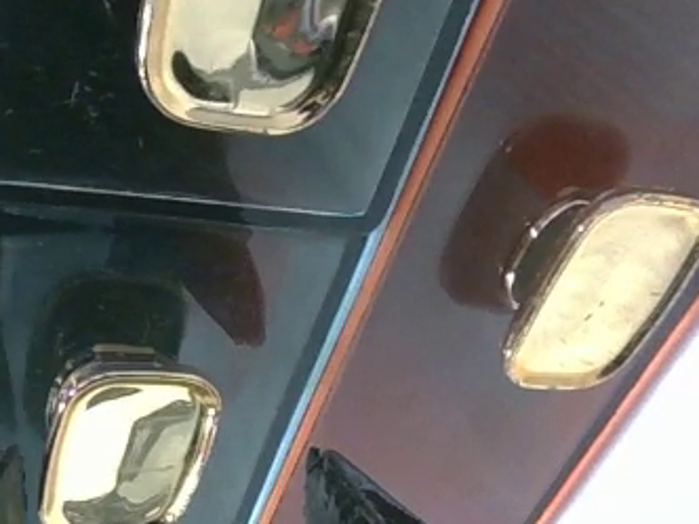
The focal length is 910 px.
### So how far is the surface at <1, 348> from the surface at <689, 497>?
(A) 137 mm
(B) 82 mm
A

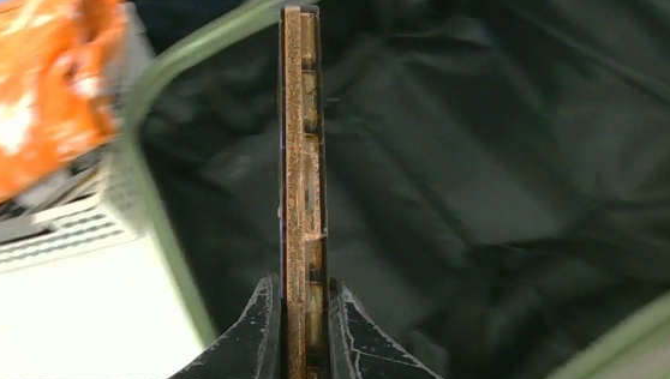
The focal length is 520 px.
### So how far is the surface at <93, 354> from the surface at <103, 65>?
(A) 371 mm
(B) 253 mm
B

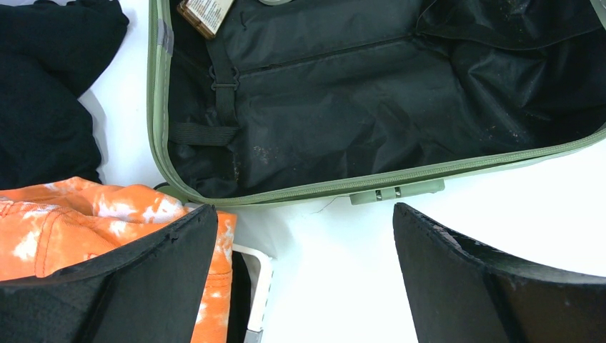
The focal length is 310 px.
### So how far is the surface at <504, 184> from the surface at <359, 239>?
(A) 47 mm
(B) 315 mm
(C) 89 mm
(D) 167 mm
D

